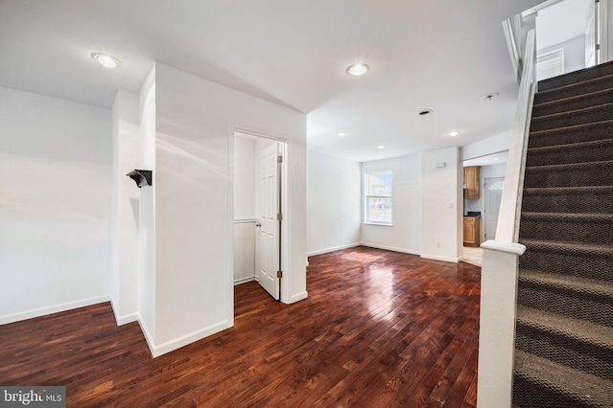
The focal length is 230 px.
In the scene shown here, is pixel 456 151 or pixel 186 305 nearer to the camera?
pixel 186 305

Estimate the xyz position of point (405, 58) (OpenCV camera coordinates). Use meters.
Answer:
(0.87, -1.27, 1.97)

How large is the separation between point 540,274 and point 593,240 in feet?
1.44

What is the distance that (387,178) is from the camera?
6.48 meters

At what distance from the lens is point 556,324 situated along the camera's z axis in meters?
1.28

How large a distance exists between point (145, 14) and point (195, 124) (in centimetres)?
83

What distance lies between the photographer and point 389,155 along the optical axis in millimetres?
5980

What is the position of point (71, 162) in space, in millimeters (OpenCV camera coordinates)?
(-2873, -511, 2751)

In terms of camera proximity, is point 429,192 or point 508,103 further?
point 429,192

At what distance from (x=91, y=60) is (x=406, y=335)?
3880mm

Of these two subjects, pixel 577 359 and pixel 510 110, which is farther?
pixel 510 110

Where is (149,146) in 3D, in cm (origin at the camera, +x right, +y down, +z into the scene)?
(-151, -56, 215)

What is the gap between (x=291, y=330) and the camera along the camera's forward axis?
2.34 metres

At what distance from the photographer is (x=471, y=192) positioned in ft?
22.5

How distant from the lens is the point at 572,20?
3.57 meters

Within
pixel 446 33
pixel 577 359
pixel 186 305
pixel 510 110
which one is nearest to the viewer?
pixel 577 359

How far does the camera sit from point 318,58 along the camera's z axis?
6.40ft

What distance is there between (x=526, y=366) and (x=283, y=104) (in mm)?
2997

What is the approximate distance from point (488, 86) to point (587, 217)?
1.64 m

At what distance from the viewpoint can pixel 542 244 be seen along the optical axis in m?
1.66

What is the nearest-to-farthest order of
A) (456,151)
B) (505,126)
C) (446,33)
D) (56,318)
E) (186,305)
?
1. (446,33)
2. (186,305)
3. (56,318)
4. (505,126)
5. (456,151)

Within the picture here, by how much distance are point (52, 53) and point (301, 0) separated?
7.03 feet

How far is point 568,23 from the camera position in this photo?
142 inches
